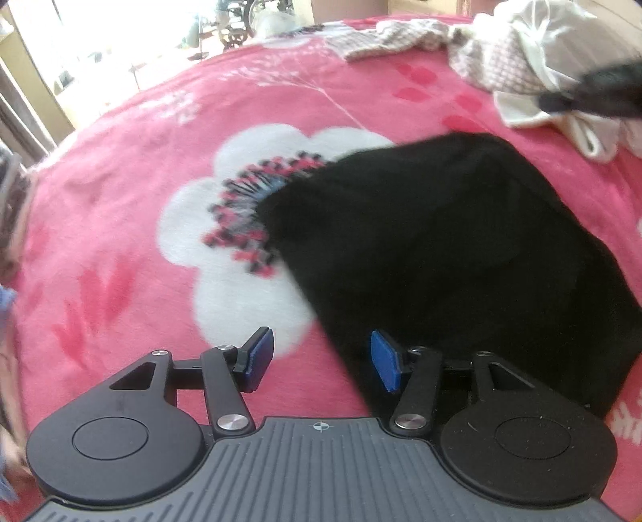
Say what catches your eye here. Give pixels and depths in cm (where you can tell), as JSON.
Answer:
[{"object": "pink flowered blanket", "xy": [120, 181], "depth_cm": 30.8}, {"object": "white garment", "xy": [562, 48]}, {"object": "black garment", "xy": [441, 249], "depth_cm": 18.8}]

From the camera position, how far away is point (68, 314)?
0.708 ft

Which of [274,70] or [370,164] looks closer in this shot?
[370,164]

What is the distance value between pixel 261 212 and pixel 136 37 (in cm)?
232.9

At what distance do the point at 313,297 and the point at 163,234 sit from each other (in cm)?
16.0

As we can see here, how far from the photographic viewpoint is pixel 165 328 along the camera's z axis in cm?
19.9

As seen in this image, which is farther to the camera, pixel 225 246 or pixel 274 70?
pixel 274 70

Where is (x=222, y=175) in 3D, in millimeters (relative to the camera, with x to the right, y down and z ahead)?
(-101, -88, 279)

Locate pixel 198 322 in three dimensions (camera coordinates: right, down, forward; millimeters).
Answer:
(-89, 42, 199)

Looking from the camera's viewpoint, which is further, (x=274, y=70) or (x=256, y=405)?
(x=274, y=70)

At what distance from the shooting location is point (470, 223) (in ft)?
0.64

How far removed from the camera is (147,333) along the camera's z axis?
0.651 ft

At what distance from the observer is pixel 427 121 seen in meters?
0.30

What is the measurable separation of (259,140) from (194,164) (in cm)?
7.6

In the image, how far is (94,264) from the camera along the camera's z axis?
24.3 cm

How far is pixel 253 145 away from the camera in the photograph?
0.978 feet

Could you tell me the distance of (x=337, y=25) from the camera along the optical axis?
1.653 feet

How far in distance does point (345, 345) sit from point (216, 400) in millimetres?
112
